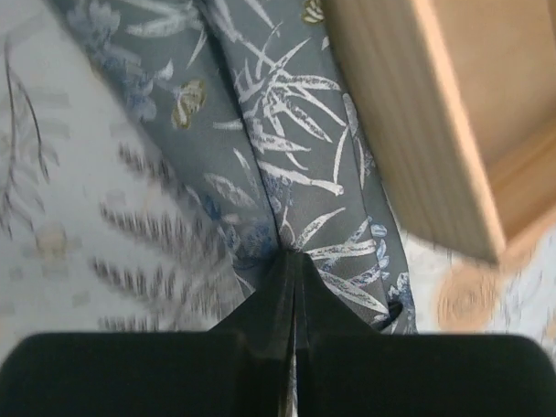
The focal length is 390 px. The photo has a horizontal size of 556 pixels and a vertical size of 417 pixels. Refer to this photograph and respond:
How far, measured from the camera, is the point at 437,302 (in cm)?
18.8

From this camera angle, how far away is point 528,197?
0.153 metres

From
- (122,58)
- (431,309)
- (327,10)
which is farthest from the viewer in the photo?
(431,309)

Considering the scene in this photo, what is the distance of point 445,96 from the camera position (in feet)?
0.363

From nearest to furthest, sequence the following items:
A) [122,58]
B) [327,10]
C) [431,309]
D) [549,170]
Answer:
[122,58] → [327,10] → [549,170] → [431,309]

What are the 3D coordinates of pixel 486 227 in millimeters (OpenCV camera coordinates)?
(69, 6, 124)

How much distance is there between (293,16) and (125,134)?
0.217ft

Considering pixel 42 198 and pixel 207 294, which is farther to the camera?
pixel 207 294

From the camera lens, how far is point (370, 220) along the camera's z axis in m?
0.160

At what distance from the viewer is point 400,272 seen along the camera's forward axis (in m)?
0.167

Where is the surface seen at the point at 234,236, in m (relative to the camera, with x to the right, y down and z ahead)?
(-0.015, 0.010, 0.140)

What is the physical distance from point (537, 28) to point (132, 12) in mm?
175

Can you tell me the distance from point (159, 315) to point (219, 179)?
53 millimetres

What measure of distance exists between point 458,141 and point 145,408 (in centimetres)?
11.2

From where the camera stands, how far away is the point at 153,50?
0.392 ft

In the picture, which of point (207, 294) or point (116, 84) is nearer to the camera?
point (116, 84)

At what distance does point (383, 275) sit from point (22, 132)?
5.37 inches

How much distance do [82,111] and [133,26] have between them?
0.098 ft

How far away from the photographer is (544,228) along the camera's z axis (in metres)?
0.137

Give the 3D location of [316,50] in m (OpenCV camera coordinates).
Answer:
(0.013, -0.054, 0.133)

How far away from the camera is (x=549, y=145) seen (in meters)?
0.178

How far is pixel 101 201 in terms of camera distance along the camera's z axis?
130mm

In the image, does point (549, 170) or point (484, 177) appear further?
point (549, 170)
